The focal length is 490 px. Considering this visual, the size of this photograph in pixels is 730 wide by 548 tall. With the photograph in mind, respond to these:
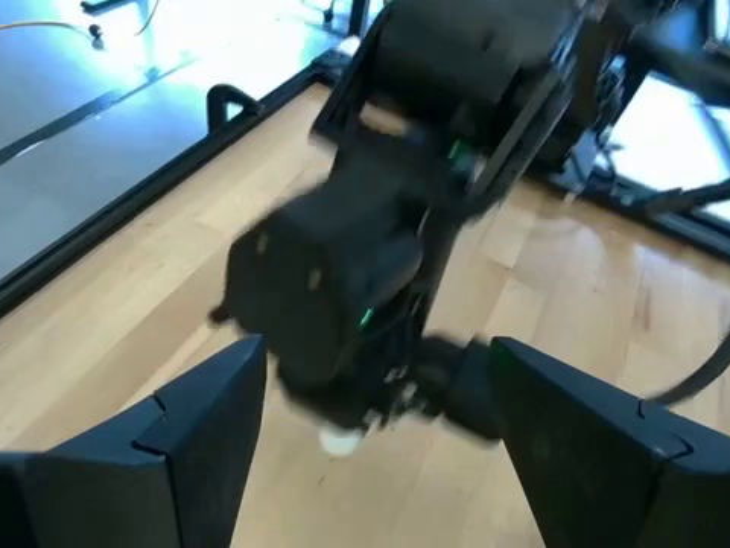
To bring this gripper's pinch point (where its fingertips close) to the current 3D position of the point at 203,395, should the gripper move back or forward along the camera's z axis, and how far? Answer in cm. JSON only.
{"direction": "back", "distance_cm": 3.7}

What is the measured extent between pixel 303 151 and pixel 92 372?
1.255 feet

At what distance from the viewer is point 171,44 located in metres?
2.41

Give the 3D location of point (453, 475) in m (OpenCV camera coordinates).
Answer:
(0.074, 0.168, 0.413)

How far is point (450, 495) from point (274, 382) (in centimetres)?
17.5

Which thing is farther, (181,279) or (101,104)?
(101,104)

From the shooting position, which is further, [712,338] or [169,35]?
[169,35]

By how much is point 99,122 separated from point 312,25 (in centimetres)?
145.3

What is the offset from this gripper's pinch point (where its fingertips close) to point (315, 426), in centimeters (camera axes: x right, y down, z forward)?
(-4.5, 11.0, 30.6)

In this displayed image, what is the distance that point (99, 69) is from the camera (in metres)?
2.17

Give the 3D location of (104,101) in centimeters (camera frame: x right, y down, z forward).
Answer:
(-110.3, -73.0, 200.7)

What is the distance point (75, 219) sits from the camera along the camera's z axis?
1.58 metres

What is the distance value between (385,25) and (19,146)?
6.749 feet

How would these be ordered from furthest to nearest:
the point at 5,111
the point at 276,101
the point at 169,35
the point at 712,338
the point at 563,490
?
the point at 169,35, the point at 5,111, the point at 276,101, the point at 712,338, the point at 563,490

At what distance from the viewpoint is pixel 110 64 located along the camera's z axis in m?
2.20

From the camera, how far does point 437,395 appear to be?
0.28 m

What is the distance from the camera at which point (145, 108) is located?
2.05 m

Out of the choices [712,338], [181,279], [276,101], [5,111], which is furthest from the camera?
[5,111]

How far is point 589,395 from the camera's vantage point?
0.08 m

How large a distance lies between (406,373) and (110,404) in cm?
26.4

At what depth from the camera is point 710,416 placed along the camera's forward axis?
1.660 ft

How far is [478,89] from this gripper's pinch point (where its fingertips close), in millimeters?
129

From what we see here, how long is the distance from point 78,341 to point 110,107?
193.9 cm

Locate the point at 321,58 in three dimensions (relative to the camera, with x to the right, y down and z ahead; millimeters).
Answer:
(-70, -342, 780)

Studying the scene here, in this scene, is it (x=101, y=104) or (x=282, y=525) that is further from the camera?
(x=101, y=104)

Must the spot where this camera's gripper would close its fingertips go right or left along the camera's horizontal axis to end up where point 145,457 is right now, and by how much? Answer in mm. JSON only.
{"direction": "left", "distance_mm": 29}

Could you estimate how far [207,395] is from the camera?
0.240 ft
